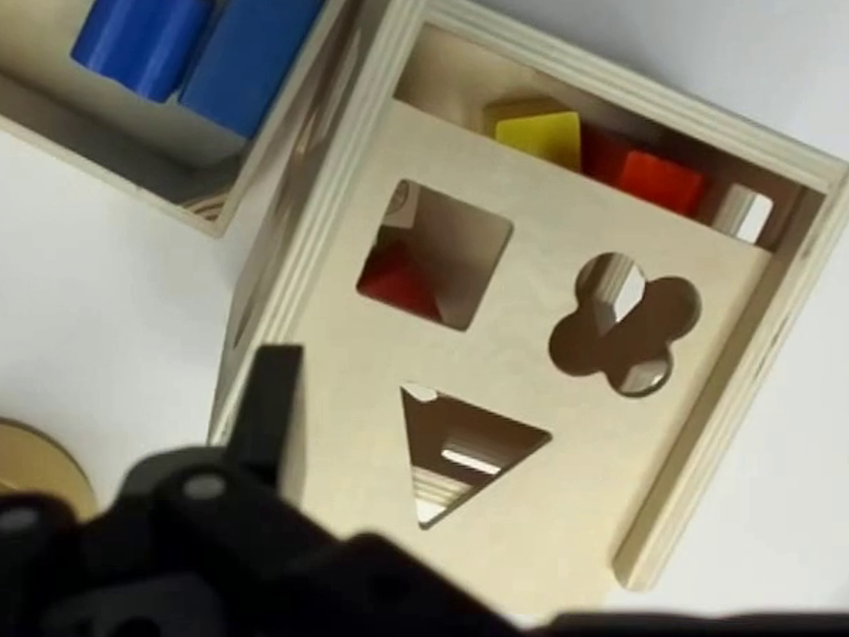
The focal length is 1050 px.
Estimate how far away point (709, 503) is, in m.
0.492
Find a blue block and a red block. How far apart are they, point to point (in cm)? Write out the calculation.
Blue block: pixel (143, 26), depth: about 36.1 cm
Red block: pixel (625, 162), depth: about 35.6 cm
Difference in the image plane: about 17.2 cm
Depth difference = 36.1 - 35.6 = 0.5 cm
Total distance = sqrt(difference in the image plane^2 + depth difference^2) = sqrt(17.2^2 + 0.5^2) = 17.2 cm
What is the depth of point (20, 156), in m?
0.405
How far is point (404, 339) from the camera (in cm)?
30.2
